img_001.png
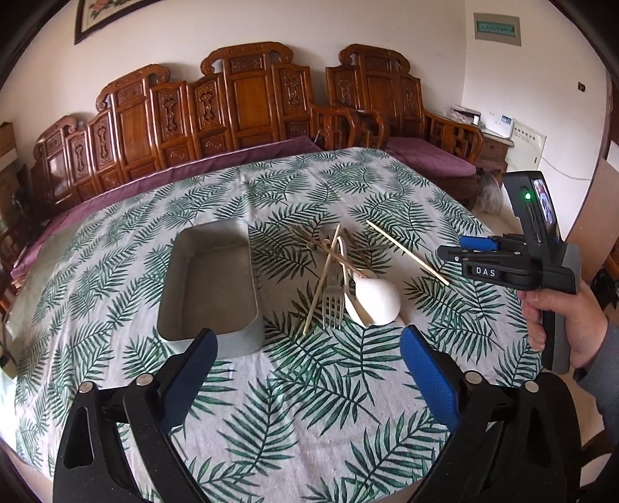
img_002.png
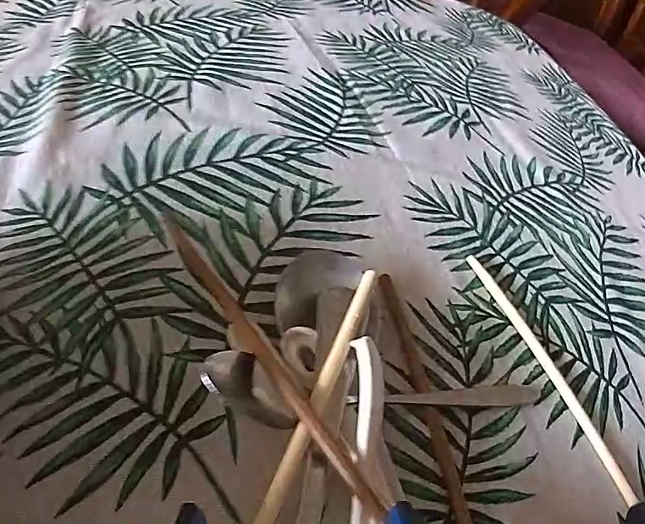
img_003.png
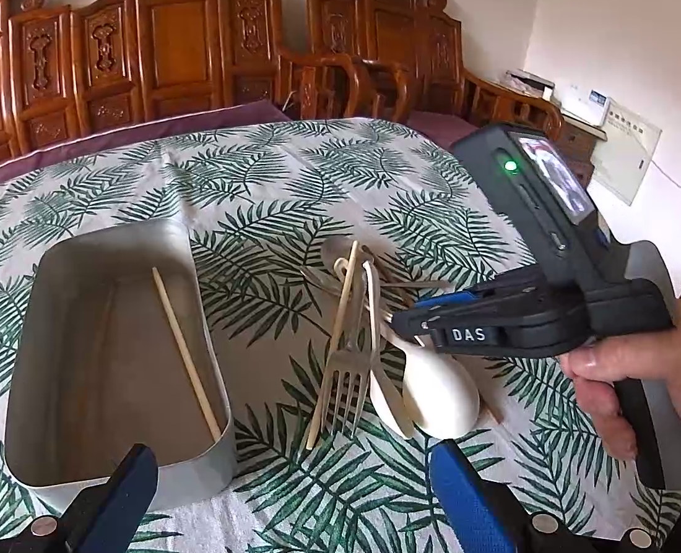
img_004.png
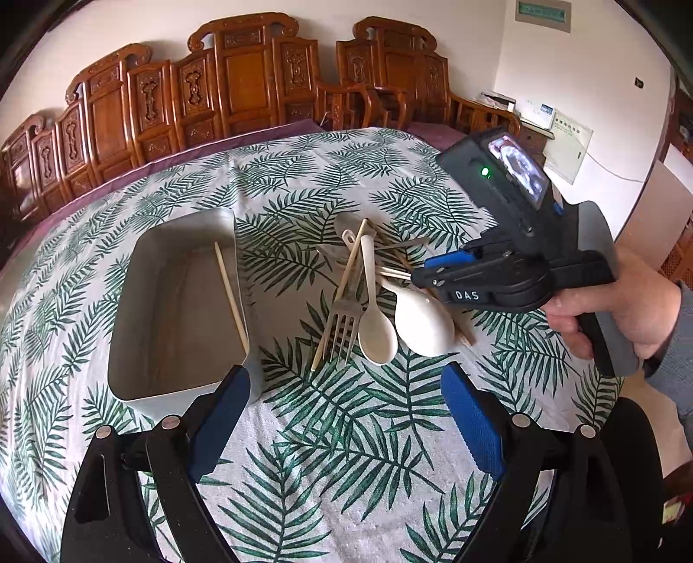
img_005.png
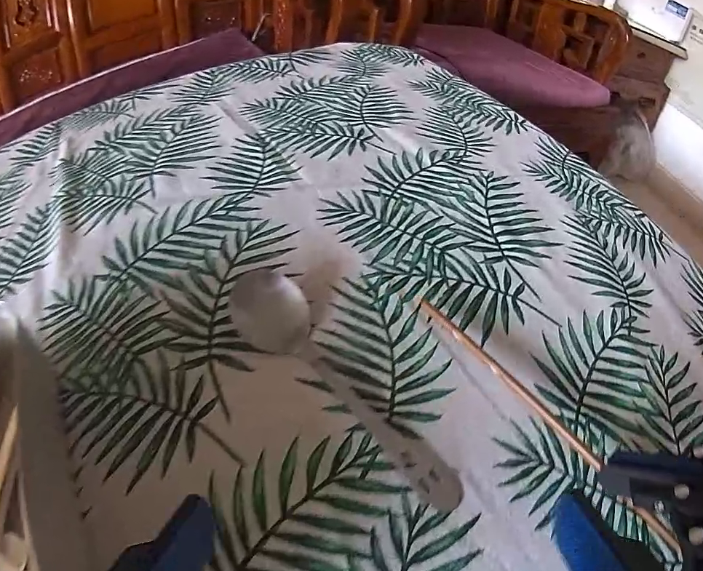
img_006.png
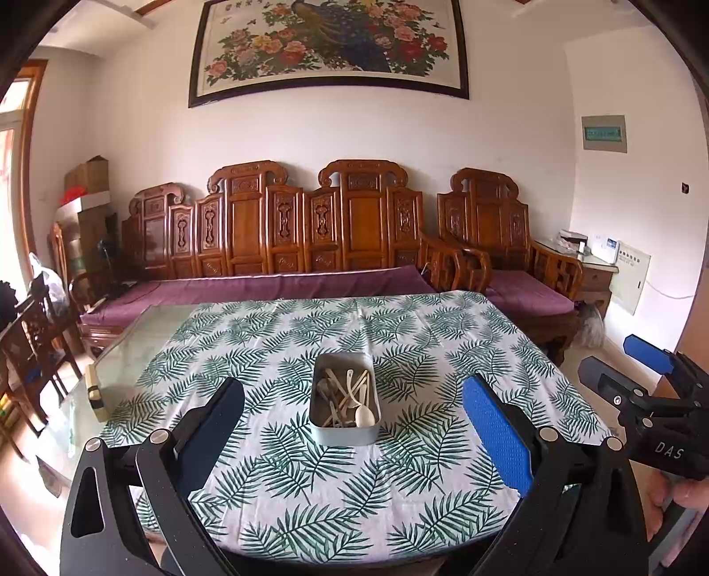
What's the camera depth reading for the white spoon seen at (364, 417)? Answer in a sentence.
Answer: I'd say 43.3 cm.
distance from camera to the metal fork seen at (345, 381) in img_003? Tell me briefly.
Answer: Roughly 24.0 cm.
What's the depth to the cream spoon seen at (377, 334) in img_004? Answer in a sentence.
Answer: I'd estimate 22.9 cm.
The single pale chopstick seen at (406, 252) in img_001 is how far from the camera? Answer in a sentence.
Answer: The single pale chopstick seen at (406, 252) in img_001 sits about 37.1 cm away.
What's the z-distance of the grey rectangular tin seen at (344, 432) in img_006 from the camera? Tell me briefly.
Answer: Maybe 40.4 cm.
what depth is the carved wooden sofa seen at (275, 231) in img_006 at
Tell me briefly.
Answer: Around 150.0 cm.
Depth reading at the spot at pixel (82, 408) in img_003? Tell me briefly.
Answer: 19.3 cm from the camera.
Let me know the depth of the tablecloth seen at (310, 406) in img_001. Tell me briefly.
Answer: 21.1 cm or so.
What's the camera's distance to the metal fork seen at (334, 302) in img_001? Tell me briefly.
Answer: Around 30.4 cm.
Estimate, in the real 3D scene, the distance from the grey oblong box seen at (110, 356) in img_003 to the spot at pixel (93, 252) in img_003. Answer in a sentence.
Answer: That's roughly 9.2 cm.
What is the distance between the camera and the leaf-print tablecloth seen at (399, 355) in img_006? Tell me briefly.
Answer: 66.2 cm, roughly.
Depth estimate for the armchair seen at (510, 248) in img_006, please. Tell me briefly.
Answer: Close to 158.1 cm.
